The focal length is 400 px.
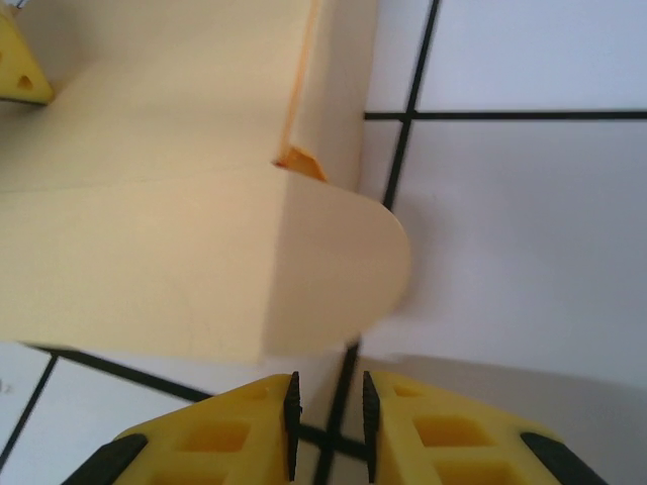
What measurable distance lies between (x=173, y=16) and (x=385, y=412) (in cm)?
13.3

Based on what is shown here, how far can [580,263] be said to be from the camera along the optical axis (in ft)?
0.31

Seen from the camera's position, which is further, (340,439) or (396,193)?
(396,193)

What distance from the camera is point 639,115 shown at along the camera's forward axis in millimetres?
107

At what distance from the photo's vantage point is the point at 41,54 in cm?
14.5

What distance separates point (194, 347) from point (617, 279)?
95 millimetres

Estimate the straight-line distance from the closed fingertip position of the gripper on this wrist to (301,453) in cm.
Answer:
1.8

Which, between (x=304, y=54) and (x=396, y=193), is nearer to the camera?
(x=304, y=54)

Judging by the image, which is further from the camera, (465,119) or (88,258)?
(465,119)

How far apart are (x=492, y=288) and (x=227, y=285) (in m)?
0.07

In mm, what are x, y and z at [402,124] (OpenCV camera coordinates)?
(26, -40, 131)

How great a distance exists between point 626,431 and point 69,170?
14.8 centimetres

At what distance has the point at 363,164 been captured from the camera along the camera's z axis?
12.9 centimetres

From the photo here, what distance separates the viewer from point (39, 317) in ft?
0.31

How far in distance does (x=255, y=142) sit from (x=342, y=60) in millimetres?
42

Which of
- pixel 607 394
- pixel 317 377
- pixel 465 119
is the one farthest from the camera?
pixel 465 119

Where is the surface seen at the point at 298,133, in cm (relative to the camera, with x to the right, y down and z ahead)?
(-0.6, -2.5, 9.0)

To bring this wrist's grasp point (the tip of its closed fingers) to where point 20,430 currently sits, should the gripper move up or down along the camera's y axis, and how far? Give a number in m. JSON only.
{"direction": "down", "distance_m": 0.023}

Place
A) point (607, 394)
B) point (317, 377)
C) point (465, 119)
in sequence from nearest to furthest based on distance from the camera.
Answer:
point (607, 394)
point (317, 377)
point (465, 119)

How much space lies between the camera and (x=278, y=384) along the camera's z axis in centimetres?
8.1

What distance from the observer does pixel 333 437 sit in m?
0.10

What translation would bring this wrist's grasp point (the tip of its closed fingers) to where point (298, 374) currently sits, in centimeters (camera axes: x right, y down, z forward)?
(-0.9, -0.1, 1.2)

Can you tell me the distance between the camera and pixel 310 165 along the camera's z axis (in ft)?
0.30

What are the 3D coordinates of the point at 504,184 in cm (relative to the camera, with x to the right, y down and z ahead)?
(5.1, -1.7, 11.1)

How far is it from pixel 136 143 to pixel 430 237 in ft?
0.27

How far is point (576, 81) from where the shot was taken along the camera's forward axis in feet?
0.39

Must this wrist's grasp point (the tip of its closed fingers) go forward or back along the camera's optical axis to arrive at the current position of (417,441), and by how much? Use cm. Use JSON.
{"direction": "back", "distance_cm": 3.2}
